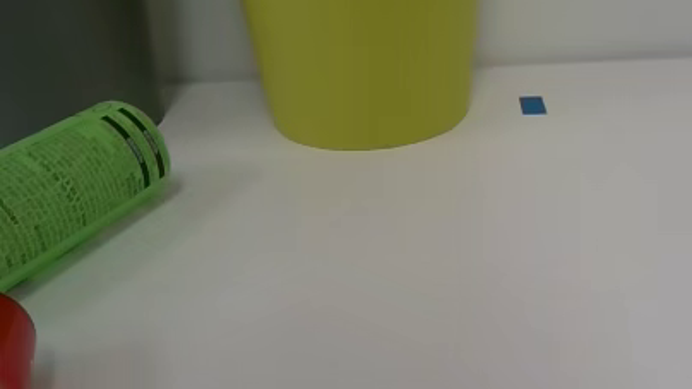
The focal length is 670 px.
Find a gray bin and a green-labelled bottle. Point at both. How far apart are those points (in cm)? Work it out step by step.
Gray bin: at (72, 11), depth ≈ 45.2 cm
Green-labelled bottle: at (50, 194), depth ≈ 34.8 cm
Offset in the image plane ≈ 14.0 cm
Depth offset = 45.2 - 34.8 = 10.4 cm
Straight-line distance = √(offset in the image plane² + depth offset²) = √(14.0² + 10.4²) = 17.4 cm
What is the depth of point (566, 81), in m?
0.581
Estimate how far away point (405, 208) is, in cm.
40.9
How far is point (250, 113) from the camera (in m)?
0.558
